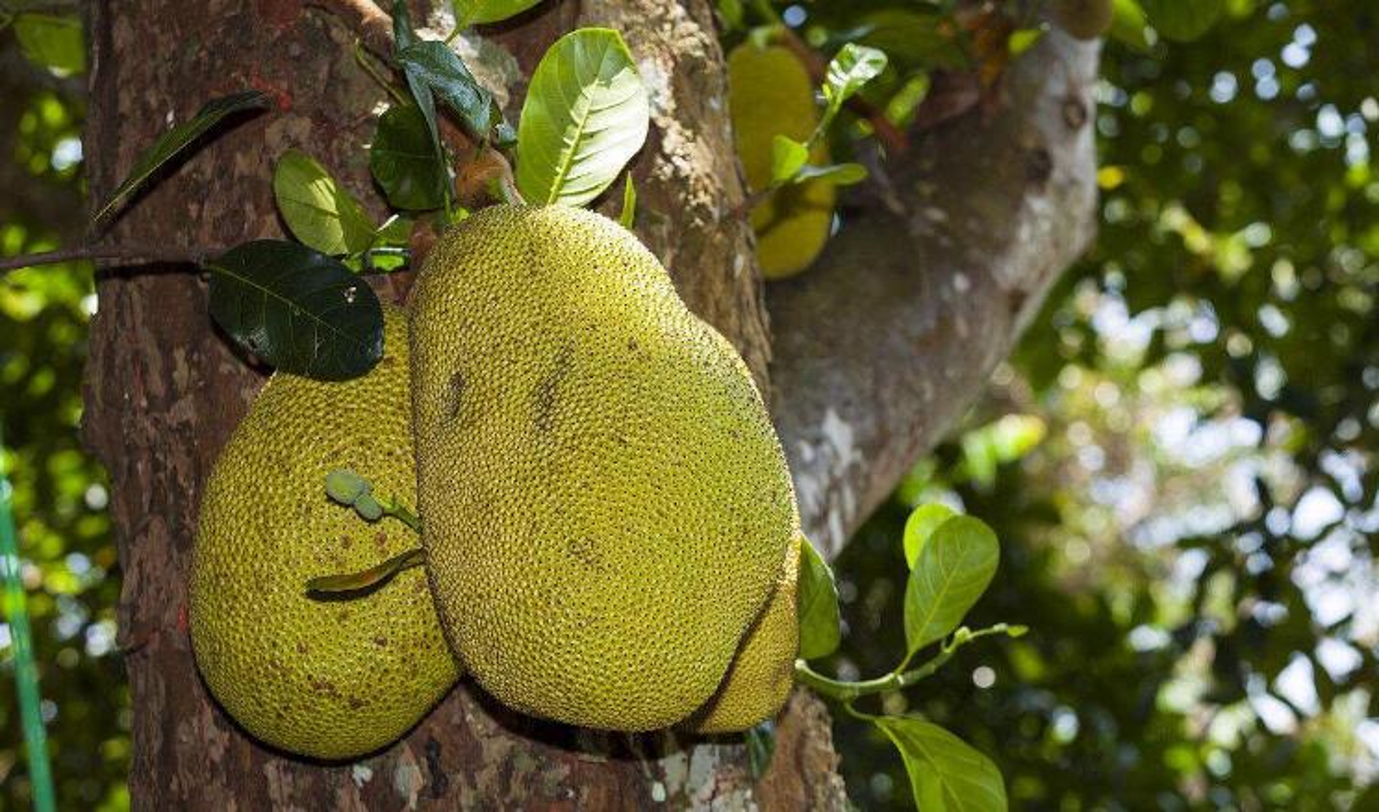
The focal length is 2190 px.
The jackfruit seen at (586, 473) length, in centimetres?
36 centimetres
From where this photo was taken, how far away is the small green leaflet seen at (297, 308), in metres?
1.61 metres
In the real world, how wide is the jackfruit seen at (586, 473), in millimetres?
236 millimetres
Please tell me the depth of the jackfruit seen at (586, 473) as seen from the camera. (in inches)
56 inches
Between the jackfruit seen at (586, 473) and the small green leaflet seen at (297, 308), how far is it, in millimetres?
308 millimetres
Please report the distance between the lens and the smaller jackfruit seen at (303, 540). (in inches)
60 inches
